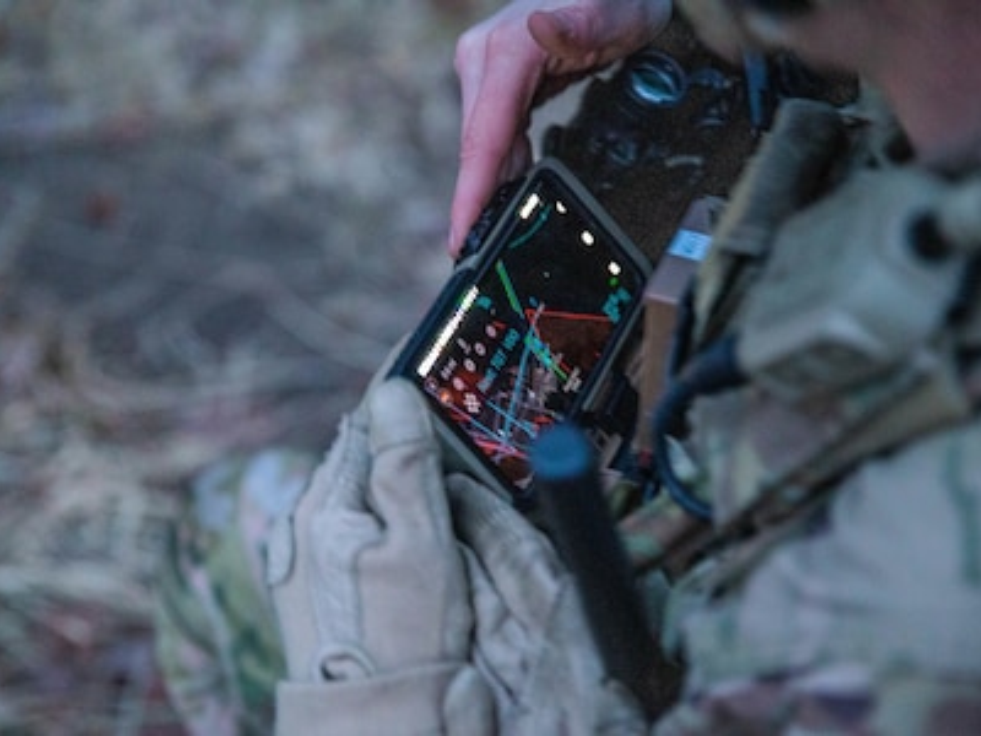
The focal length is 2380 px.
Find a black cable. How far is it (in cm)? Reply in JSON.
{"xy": [680, 401], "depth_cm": 103.6}
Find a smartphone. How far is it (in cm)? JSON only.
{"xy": [528, 327], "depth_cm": 119.4}
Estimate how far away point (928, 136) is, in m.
1.00
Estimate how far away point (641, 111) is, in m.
1.30
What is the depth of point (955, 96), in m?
0.99
